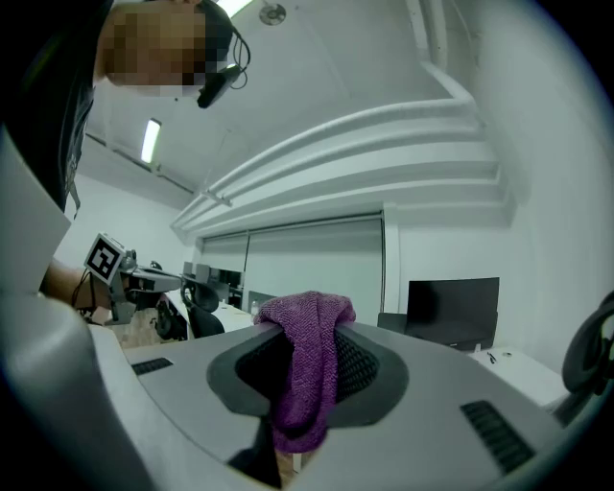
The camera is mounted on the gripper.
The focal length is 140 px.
the spot at (258, 184) z distance from camera: 1.28 metres
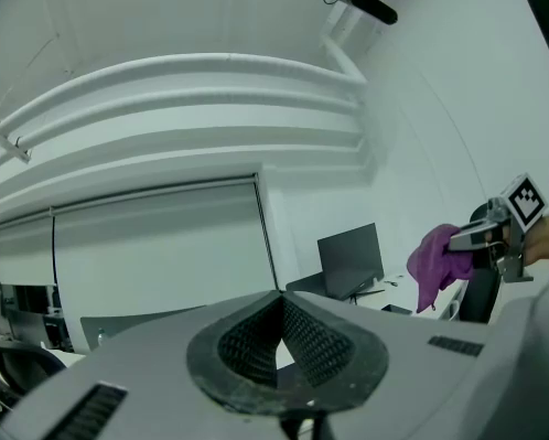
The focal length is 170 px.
the cloth at pixel (432, 265) z distance from camera: 0.22 metres
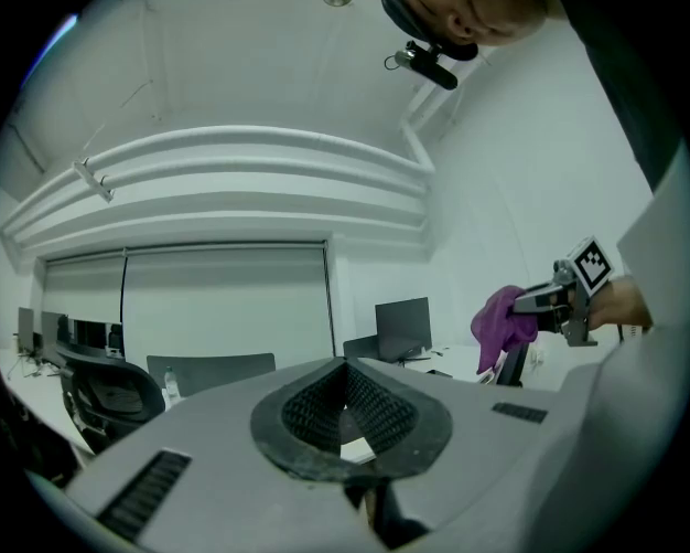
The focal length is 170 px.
the spot at (399, 195) z distance from camera: 1.48 metres
